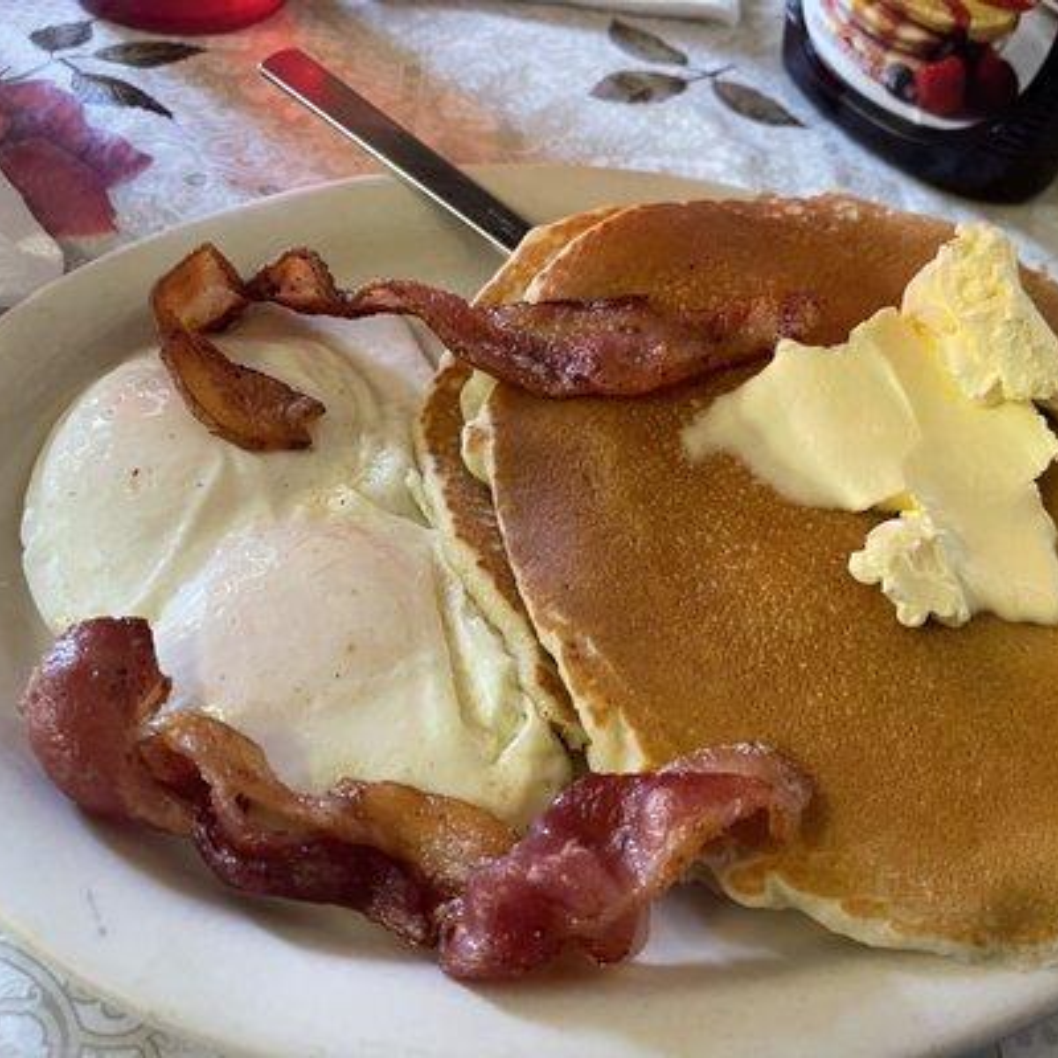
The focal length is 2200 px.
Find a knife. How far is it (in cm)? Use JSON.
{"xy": [395, 146], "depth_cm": 53.6}
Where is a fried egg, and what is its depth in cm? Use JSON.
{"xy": [292, 569], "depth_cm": 43.3}
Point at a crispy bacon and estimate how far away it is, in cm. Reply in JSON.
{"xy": [392, 821], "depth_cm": 39.4}
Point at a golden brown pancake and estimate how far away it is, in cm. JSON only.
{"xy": [876, 699], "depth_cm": 41.9}
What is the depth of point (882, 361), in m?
0.458
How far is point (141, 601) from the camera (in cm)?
43.1
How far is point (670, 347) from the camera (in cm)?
45.8
